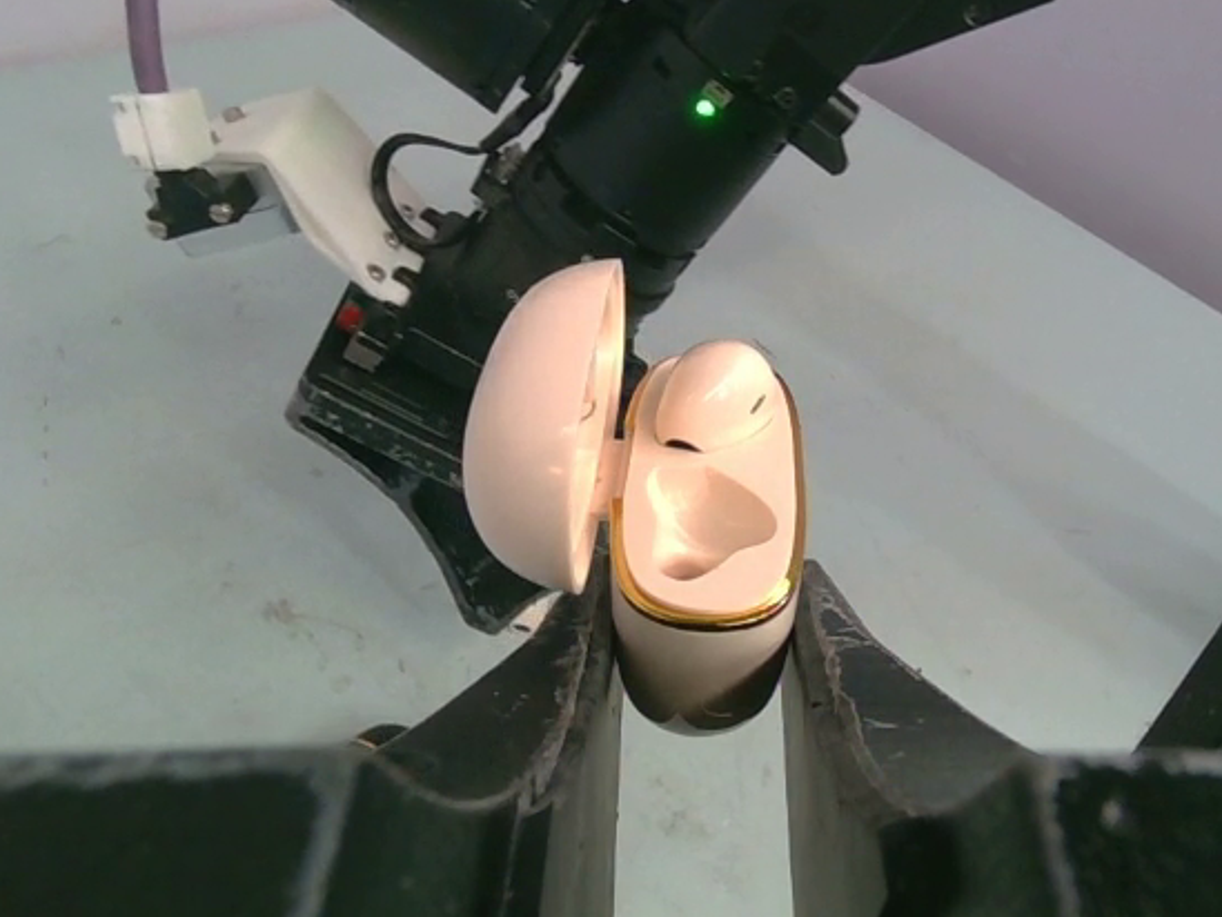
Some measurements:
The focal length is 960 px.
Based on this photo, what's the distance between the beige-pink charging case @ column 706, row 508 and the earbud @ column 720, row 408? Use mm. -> 14
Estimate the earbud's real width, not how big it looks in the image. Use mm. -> 15
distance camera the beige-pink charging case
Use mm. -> 116
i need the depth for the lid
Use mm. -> 101
